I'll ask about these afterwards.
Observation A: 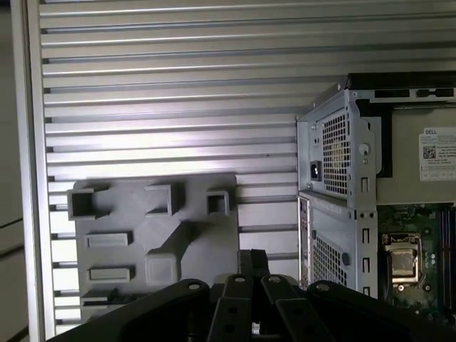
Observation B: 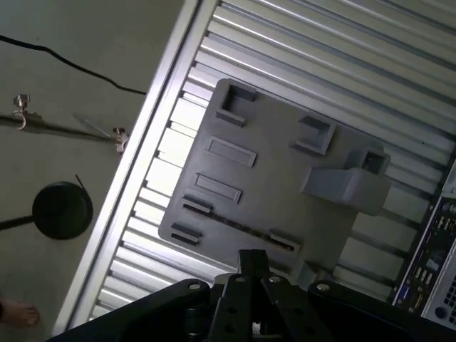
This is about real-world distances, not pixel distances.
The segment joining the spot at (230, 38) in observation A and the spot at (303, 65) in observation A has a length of 10.3cm.
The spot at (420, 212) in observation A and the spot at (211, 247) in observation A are 28.0cm apart.
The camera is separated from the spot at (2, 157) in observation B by 113.1cm.
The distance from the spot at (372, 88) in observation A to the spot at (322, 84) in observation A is 17.3cm.
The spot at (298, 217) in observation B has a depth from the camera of 33.9cm.
